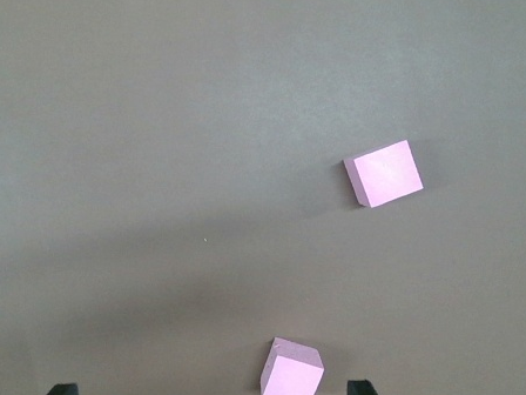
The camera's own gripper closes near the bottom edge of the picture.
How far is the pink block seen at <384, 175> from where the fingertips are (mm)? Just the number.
398
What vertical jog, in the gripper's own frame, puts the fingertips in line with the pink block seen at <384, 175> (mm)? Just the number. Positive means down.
-71
